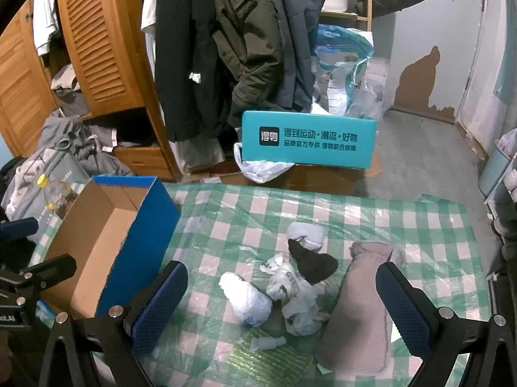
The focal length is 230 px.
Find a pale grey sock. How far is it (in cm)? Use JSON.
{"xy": [308, 235], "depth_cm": 34.6}
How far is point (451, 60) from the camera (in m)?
0.995
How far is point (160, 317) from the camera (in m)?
0.072
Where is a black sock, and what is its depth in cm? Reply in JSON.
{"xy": [314, 264], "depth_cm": 32.8}
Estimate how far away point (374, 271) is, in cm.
30.1
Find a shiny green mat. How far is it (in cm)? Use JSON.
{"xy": [270, 364], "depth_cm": 24.6}
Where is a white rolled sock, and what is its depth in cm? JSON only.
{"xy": [248, 299], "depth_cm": 29.2}
